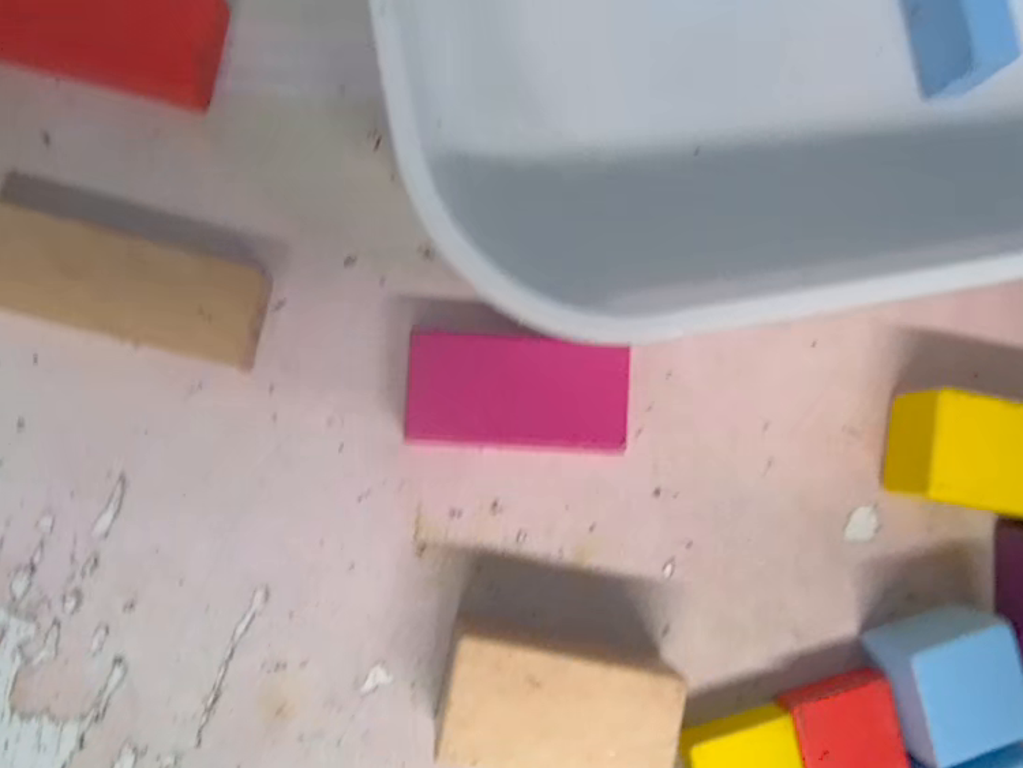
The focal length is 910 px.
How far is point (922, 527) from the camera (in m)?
0.273
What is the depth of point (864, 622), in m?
0.268
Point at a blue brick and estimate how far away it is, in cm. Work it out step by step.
Position in the image: (947, 658)
Opposite edges: (896, 704), (1020, 658)
Span in pixels = √((1020 - 896)² + (704 - 658)²) = 132 px
Actual span ≈ 3.5 cm
Depth = focal length · actual span / span in pixels = 910 · 3.5 / 132 = 24.1 cm
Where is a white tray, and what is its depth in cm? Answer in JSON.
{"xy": [673, 164], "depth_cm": 26.6}
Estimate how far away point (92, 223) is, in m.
0.246
